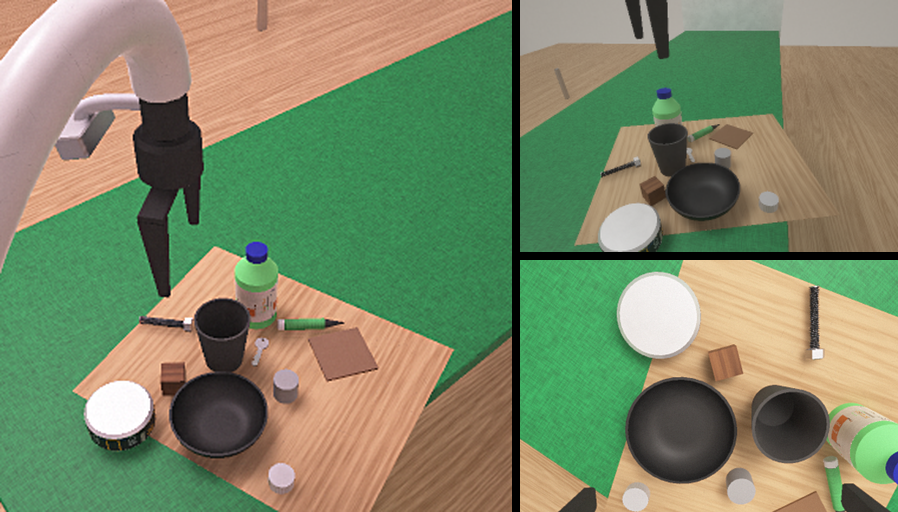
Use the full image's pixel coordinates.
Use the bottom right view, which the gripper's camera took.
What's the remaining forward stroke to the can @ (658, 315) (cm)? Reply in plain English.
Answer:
The can @ (658, 315): 22.1 centimetres.
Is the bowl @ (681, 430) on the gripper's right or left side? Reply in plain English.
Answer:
I'd say left.
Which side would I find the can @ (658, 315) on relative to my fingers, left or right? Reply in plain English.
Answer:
It's left for the can @ (658, 315).
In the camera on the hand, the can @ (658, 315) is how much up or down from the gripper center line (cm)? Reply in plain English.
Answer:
Approximately 8.2 centimetres up.
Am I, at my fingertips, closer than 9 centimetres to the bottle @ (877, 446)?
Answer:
no
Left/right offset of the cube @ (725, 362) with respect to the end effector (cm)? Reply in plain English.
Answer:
1.5 centimetres to the right, more or less.
